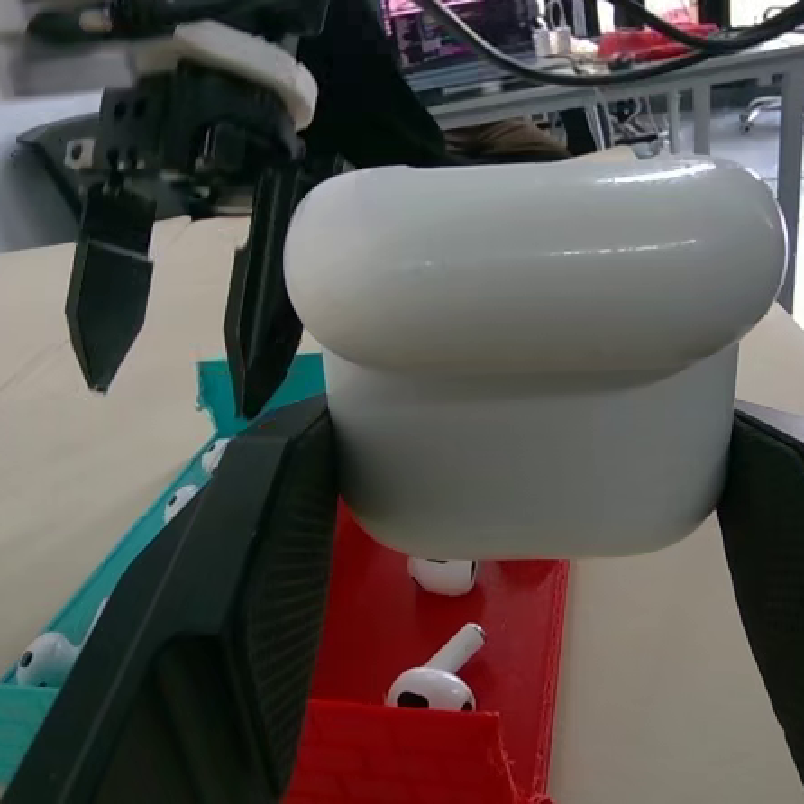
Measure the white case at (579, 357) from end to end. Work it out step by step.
True size ≈ 4.8 cm
Opposite edges: (325, 371), (736, 350)
Apparent size = √((736 - 325)² + (371 - 350)²) = 412 px
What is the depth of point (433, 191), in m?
0.076
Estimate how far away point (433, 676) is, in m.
0.158
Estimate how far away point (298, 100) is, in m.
0.210
